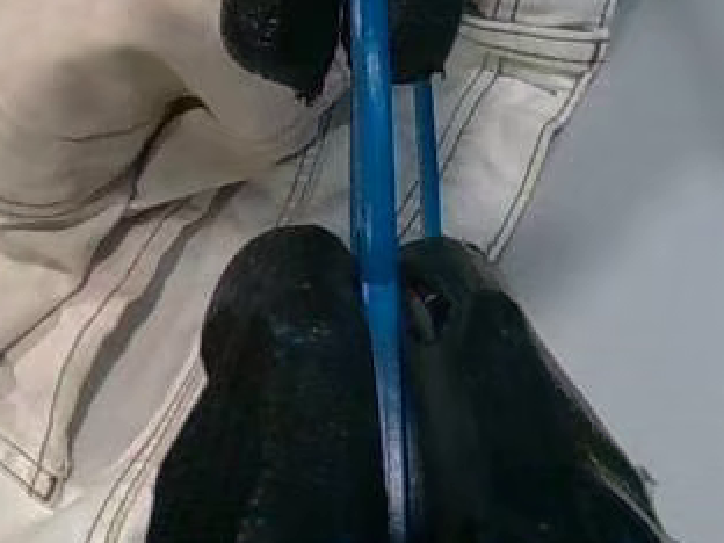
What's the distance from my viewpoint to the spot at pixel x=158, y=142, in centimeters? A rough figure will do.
It's roughly 30 cm from the lens.
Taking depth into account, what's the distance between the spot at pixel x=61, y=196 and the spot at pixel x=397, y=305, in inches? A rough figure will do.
9 in or so.
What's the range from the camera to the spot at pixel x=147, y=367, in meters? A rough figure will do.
0.31 m from the camera.
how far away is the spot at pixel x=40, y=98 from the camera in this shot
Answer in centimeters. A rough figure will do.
Close to 26 cm.
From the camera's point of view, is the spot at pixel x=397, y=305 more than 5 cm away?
yes
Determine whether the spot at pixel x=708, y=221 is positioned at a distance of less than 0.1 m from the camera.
no
